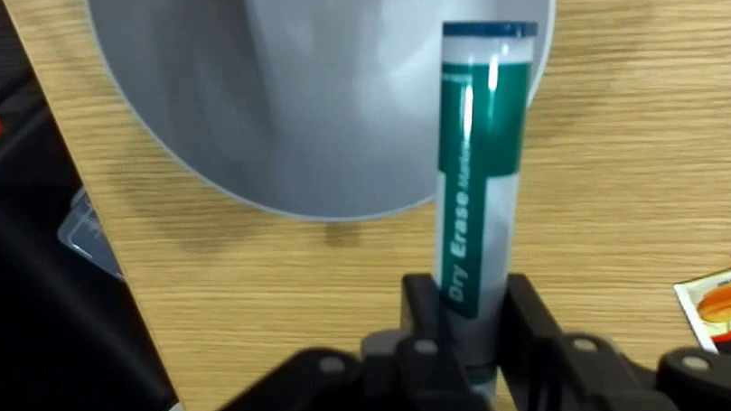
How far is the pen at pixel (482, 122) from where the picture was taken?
Close to 13.4 centimeters.

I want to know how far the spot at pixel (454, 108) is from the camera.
The spot at pixel (454, 108) sits about 13.6 centimeters away.

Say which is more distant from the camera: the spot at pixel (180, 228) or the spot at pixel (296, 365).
The spot at pixel (180, 228) is more distant.

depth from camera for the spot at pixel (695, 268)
Maybe 34.8 centimeters.

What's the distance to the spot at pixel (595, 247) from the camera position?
35.0 centimeters.

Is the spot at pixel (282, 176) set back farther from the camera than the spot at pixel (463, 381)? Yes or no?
yes

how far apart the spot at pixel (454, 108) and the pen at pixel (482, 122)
About 0.7 centimeters.

